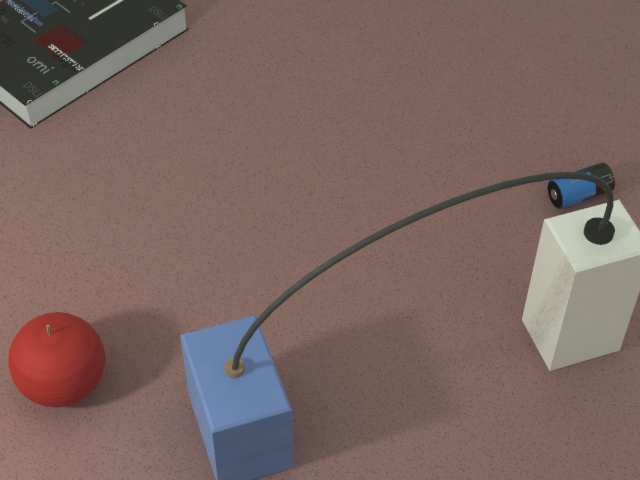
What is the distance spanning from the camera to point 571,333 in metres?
0.904

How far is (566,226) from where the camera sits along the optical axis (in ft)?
2.843

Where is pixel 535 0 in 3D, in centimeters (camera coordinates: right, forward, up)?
(21.0, 121.3, 23.3)

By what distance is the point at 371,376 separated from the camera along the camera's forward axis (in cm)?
93.4

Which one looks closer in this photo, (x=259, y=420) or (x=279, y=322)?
(x=259, y=420)

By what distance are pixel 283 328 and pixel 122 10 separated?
37.5cm

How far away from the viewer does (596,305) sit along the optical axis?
2.905 ft

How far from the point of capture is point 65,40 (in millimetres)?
1128

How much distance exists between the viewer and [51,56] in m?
1.114

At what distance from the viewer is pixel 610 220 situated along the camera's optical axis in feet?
2.855

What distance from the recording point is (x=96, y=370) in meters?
0.891

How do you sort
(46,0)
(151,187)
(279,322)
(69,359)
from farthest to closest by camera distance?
(46,0), (151,187), (279,322), (69,359)

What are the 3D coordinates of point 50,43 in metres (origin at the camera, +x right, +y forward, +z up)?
(-0.244, 1.125, 0.178)

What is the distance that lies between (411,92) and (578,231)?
31.0 cm

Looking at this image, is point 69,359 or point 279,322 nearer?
point 69,359

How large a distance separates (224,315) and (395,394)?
0.489 ft

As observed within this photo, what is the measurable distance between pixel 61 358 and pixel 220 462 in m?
0.135
